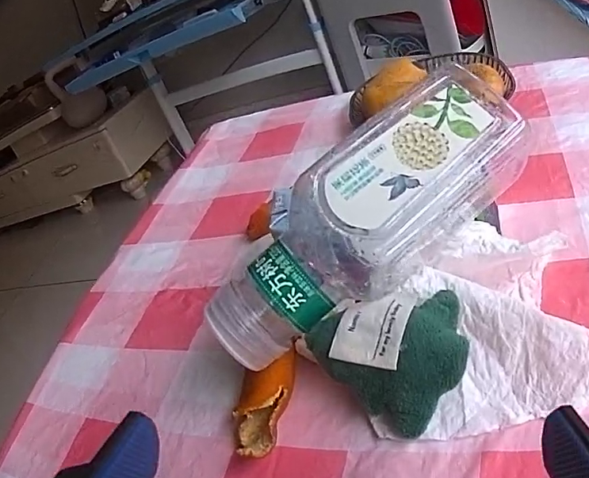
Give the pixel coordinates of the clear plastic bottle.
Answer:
(391, 210)

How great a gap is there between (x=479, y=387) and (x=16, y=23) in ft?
7.338

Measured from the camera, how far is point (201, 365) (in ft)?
0.863

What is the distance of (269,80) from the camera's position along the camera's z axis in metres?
1.560

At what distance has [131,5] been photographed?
1338mm

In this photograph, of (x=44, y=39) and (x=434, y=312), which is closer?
(x=434, y=312)

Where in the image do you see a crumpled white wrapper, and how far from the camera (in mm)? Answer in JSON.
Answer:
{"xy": [518, 353], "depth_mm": 180}

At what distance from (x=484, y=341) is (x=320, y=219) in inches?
3.36

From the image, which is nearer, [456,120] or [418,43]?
[456,120]

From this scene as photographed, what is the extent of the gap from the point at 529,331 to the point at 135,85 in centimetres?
171.0

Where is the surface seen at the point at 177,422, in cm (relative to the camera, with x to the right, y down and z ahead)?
(-6.3, 9.4, 23.6)

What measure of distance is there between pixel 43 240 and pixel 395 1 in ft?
5.057

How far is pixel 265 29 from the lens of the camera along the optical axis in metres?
1.467

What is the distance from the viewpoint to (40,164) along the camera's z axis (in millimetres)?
1654

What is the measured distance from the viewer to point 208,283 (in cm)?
32.5

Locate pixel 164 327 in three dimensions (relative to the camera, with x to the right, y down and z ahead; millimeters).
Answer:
(-85, 56, 303)

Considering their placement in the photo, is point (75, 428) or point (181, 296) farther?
point (181, 296)

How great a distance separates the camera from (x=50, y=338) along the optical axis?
4.006ft

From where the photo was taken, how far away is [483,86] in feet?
0.620
